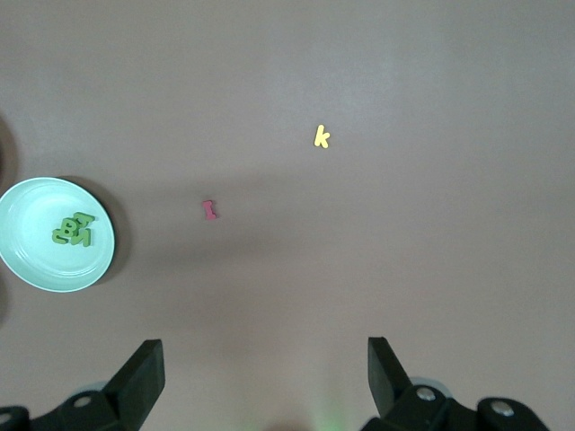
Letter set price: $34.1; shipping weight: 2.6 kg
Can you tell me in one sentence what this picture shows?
A plain greyish surface holds a pale plate with green letters on it and a couple of loose colourful letters, with black gripper parts at the bottom edge.
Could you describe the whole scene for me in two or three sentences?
A pale mint-coloured plate with several green letters on it sits at the left of a smooth greyish surface. A yellow letter and a reddish-pink letter lie loose on the bare surface. Two black gripper parts reach in from the bottom of the view.
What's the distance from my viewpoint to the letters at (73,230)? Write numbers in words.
twenty-three inches
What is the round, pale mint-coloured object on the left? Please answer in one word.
Plate
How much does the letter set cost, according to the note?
The letter set costs $34.1.
